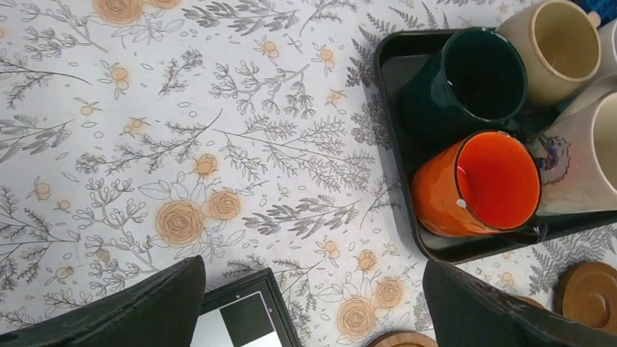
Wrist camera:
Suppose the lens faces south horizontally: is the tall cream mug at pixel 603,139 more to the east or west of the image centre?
West.
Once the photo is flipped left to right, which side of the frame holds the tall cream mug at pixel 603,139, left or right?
Left.
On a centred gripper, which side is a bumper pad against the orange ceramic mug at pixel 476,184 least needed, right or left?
Left.
